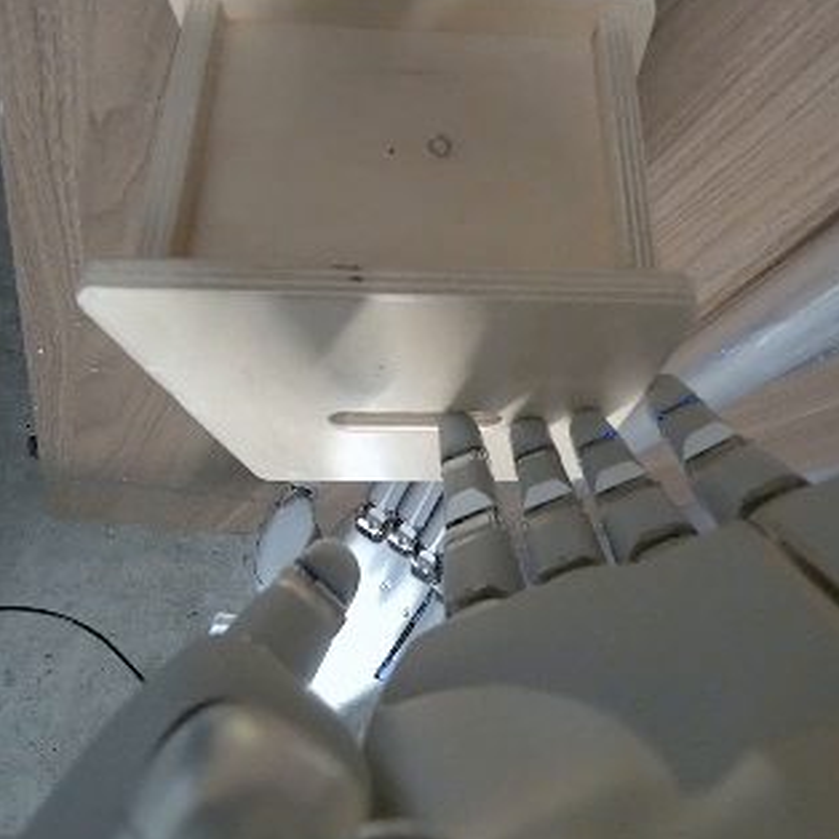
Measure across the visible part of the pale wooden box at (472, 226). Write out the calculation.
Real size ~ 11.9 cm
Opposite edges: (144, 208), (651, 237)
Size in the image = sqrt((651 - 144)**2 + (237 - 208)**2) = 508 px
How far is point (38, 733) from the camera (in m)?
0.731
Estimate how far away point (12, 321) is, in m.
0.815
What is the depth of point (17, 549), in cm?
76.3
